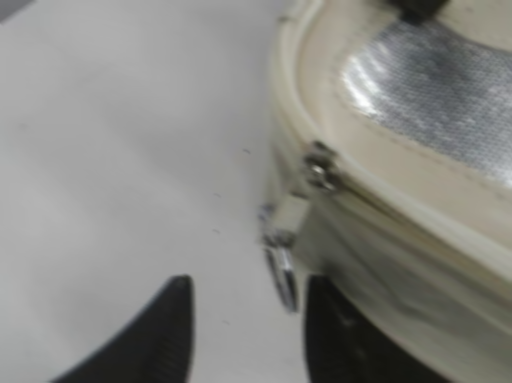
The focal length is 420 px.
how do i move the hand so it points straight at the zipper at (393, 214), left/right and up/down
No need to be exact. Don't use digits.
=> three centimetres to the right / four centimetres up
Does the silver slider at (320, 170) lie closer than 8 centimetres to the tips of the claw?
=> yes
